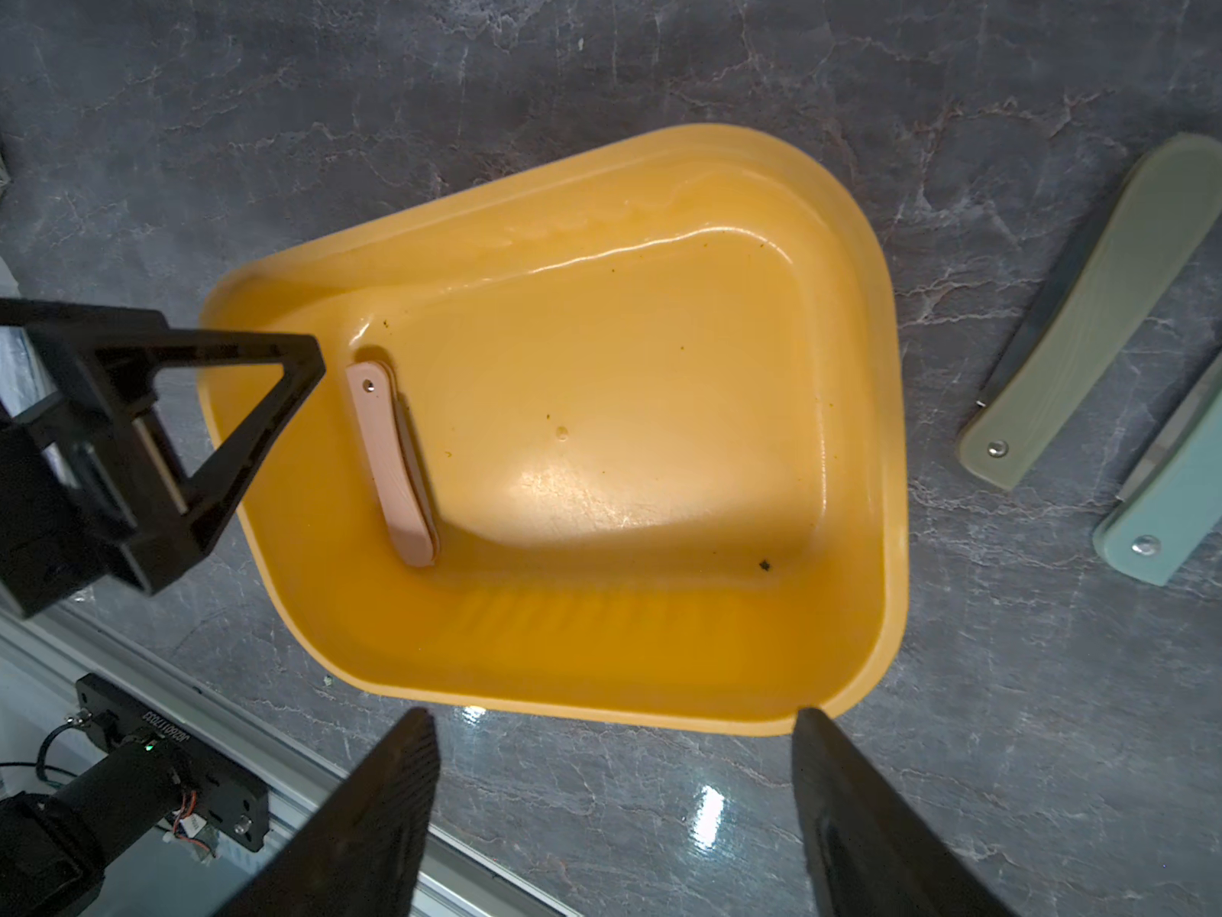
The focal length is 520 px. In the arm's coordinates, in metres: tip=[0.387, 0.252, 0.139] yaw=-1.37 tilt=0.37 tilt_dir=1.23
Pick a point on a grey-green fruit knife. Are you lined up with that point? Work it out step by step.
Grey-green fruit knife: pixel (1123, 259)
Going straight down, the gripper lands at: (706, 493)
Error right in the picture ≈ 0.116 m
Error up in the picture ≈ 0.085 m
Picture right, in the arm's axes = (cos(yaw), sin(yaw)) = (cos(-1.37), sin(-1.37)) = (0.199, -0.980)
Picture up, in the arm's axes = (-sin(yaw), cos(yaw)) = (0.980, 0.199)
Move = error right × picture right + error up × picture up = 0.116 × (0.199, -0.980) + 0.085 × (0.980, 0.199) = (0.106, -0.097) m
New position = tip + move = (0.387, 0.252) + (0.106, -0.097) = (0.493, 0.155) m
Length of the move = √(0.106² + (-0.097)²) = 0.144 m
Lined up (within 0.02 m)? 0.144 ≥ 0.02, so no
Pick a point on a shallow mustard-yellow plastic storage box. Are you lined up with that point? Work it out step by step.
Shallow mustard-yellow plastic storage box: pixel (628, 316)
Going straight down, the gripper lands at: (706, 493)
Error right in the picture ≈ -0.034 m
Error up in the picture ≈ 0.066 m
Picture right, in the arm's axes = (cos(yaw), sin(yaw)) = (cos(-1.37), sin(-1.37)) = (0.199, -0.980)
Picture up, in the arm's axes = (-sin(yaw), cos(yaw)) = (0.980, 0.199)
Move = error right × picture right + error up × picture up = -0.034 × (0.199, -0.980) + 0.066 × (0.980, 0.199) = (0.058, 0.046) m
New position = tip + move = (0.387, 0.252) + (0.058, 0.046) = (0.445, 0.298) m
Length of the move = √(0.058² + 0.046²) = 0.074 m
Lined up (within 0.02 m)? 0.074 ≥ 0.02, so no
